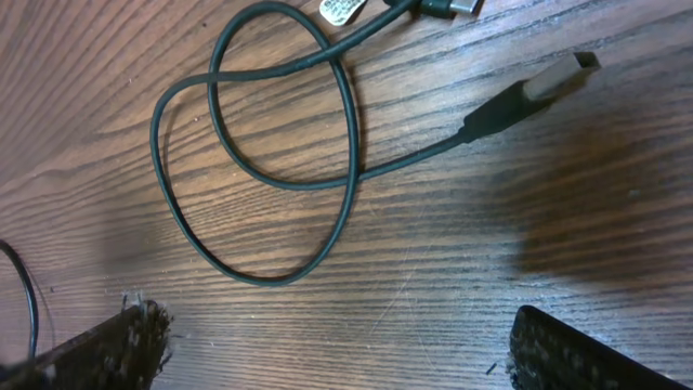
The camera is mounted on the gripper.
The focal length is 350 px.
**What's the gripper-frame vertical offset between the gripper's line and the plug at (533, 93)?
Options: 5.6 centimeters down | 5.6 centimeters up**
5.6 centimeters up

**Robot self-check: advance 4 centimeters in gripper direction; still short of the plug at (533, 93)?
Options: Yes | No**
No

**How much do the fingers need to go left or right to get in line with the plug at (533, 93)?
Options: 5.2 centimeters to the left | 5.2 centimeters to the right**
5.2 centimeters to the right

